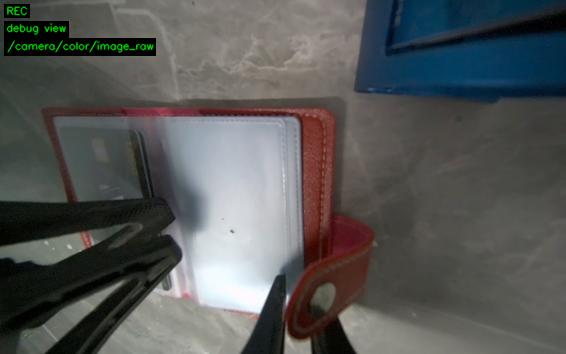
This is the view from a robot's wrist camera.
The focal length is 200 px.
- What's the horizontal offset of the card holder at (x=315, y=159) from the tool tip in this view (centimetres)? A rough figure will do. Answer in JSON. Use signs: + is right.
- {"right_cm": 1}
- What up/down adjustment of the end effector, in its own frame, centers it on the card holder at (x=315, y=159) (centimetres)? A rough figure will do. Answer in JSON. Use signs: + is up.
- {"up_cm": 6}
